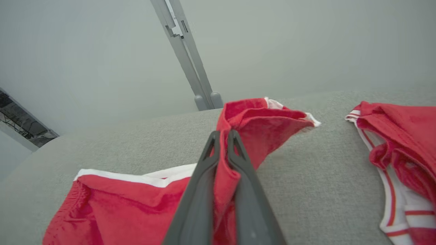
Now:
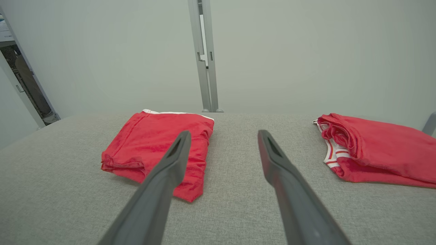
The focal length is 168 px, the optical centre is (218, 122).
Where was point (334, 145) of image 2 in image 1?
[398, 186]
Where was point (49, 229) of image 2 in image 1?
out of view
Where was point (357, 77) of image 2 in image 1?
[397, 14]
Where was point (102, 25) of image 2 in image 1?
[44, 22]
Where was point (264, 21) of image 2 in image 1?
out of view
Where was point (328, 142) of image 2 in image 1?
[384, 175]
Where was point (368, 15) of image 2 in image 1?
out of view
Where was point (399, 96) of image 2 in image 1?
out of view
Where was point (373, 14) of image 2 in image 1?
out of view
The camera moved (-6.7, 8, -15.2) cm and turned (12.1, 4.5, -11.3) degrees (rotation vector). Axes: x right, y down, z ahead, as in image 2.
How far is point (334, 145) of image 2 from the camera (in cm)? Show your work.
In image 1: (398, 186)
Lens distortion: too large to triangulate
Estimated depth ~ 29.7 cm
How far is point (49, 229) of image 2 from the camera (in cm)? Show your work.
In image 1: out of view, so can't triangulate
Estimated depth ~ 21.4 cm
